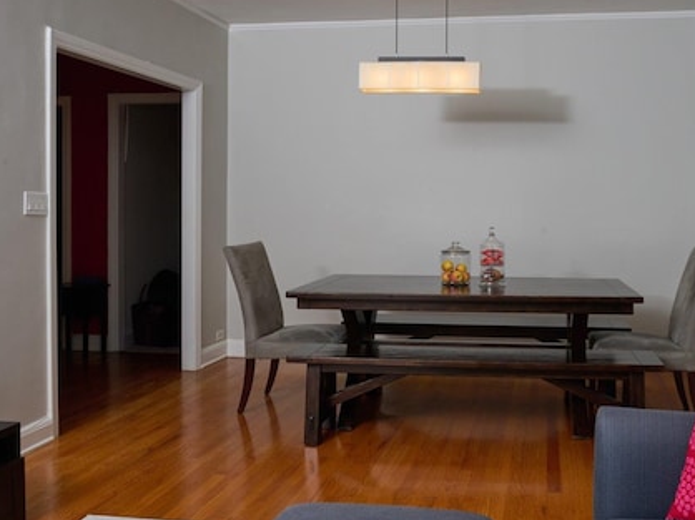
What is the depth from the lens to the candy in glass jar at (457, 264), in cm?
399.0
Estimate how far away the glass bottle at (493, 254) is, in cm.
404.3
